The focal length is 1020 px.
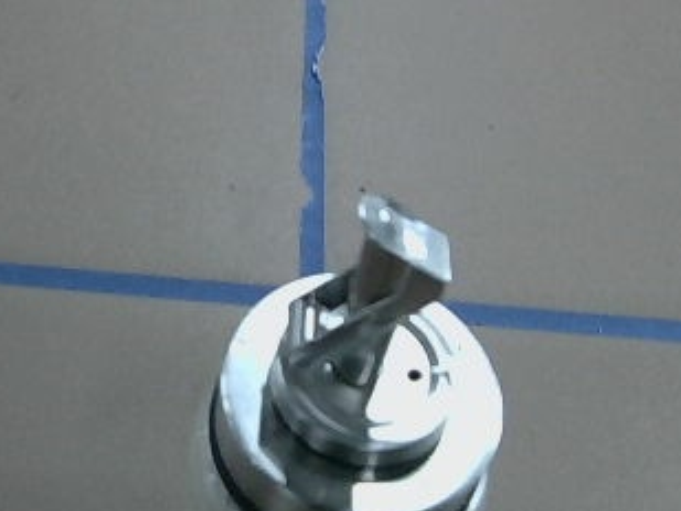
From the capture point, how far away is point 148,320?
1.234 ft

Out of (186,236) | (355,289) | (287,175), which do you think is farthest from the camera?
(287,175)

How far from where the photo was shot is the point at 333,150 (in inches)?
17.40

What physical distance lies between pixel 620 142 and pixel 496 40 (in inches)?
3.08

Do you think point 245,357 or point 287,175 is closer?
point 245,357

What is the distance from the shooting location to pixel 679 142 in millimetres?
481

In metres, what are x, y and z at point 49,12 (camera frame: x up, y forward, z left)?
(0.112, 0.463, 0.134)

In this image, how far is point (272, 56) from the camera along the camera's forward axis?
47.0cm

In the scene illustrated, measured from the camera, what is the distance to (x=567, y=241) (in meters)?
0.434

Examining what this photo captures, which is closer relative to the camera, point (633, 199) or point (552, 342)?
point (552, 342)

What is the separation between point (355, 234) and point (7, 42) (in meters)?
0.180

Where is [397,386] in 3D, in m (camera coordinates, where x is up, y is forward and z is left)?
(-0.023, 0.176, -0.010)

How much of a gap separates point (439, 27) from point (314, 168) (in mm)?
115

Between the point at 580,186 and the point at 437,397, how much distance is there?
11.62 inches

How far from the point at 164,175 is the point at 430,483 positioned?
269mm

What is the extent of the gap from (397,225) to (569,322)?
0.274 metres

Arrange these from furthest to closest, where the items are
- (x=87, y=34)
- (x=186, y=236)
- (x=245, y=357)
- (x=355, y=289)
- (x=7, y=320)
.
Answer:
(x=87, y=34) > (x=186, y=236) > (x=7, y=320) > (x=245, y=357) > (x=355, y=289)

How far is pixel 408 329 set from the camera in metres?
0.182

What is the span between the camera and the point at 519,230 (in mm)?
433

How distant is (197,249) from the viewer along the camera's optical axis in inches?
15.71

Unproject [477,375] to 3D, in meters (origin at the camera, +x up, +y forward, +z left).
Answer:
(-0.022, 0.187, -0.025)

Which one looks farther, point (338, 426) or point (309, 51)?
point (309, 51)

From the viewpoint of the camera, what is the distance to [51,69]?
0.442 meters
